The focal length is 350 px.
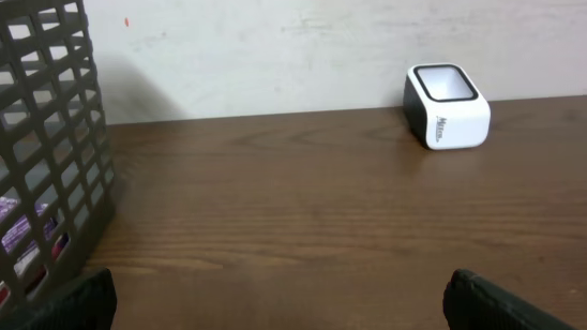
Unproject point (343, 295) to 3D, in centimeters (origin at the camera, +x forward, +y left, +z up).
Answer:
(29.1, -4.1, -10.8)

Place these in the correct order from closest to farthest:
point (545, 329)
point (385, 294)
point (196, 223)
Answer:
point (545, 329) < point (385, 294) < point (196, 223)

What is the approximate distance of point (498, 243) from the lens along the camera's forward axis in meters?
0.338

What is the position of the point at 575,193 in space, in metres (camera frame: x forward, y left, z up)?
(0.404, -0.318, -0.032)

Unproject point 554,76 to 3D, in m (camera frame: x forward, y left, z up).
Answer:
(0.626, -0.455, 0.155)

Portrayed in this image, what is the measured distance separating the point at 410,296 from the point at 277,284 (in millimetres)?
111

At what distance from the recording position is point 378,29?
553 mm

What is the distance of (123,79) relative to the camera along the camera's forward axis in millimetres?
557

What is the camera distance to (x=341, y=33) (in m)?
0.551

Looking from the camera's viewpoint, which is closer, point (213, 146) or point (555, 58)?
point (213, 146)

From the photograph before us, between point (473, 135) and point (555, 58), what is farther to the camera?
point (555, 58)

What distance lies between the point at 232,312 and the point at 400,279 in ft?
0.476

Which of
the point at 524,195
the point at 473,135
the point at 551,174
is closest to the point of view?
the point at 524,195

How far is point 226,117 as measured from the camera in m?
0.606

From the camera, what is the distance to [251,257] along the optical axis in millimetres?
327

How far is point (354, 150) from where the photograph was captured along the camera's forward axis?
498 mm

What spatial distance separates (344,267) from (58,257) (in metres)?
0.244

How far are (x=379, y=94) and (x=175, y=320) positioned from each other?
48.5 centimetres

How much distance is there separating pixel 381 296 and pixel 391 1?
17.27 inches

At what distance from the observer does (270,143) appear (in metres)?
0.523

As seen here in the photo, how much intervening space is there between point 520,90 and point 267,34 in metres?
0.458

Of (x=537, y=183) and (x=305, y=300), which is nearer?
(x=305, y=300)

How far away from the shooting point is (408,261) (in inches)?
12.65
